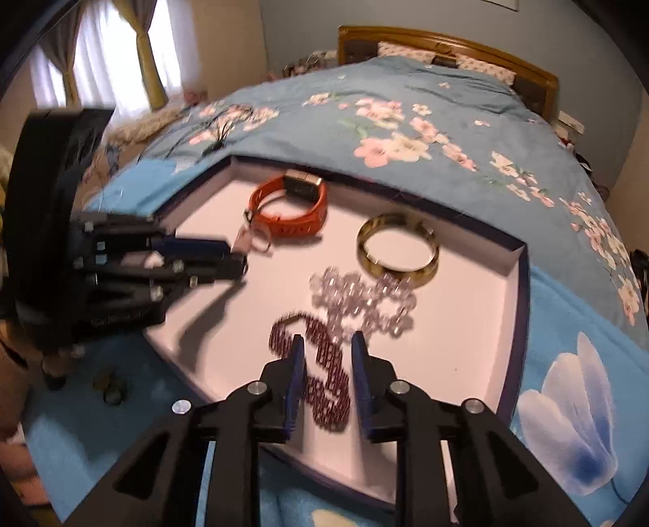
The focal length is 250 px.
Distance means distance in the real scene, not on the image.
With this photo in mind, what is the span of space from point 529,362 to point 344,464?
0.446ft

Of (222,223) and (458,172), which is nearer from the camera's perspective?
(222,223)

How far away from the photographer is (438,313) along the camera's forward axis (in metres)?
0.148

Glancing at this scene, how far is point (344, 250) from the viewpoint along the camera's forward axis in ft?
0.593

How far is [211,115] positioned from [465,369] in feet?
3.551

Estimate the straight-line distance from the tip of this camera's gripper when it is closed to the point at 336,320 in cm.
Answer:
2.4

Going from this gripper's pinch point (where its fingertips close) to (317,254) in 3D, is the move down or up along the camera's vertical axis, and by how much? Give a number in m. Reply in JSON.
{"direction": "up", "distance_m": 0.056}

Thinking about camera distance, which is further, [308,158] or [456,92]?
[456,92]

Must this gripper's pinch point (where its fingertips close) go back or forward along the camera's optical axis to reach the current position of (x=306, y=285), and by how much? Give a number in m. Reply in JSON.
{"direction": "forward", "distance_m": 0.036}

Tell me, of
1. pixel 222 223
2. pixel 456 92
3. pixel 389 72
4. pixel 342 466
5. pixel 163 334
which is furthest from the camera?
pixel 389 72

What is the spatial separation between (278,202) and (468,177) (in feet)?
1.160

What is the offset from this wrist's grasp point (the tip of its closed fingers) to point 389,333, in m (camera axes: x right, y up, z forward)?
(0.037, 0.006, 0.014)

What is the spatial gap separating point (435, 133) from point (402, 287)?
56.3 cm

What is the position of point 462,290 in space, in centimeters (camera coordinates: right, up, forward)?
(9.5, -0.7, 15.6)

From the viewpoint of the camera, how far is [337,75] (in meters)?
1.021

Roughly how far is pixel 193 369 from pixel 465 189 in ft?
1.377

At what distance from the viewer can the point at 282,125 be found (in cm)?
46.1

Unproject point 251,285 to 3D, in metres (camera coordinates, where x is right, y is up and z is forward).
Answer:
(-0.052, -0.003, 0.168)

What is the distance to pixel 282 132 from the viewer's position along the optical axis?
437mm

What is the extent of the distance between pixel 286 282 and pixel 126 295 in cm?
10.3

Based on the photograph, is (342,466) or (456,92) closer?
(342,466)

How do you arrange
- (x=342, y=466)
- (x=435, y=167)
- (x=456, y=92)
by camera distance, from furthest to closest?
(x=456, y=92) > (x=435, y=167) > (x=342, y=466)

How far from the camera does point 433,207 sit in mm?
170

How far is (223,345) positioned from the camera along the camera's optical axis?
5.63 inches

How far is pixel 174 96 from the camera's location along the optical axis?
63.23 inches

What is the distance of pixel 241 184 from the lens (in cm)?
24.4

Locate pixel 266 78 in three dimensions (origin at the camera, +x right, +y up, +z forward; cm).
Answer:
(-66.1, 225.3, 203.6)
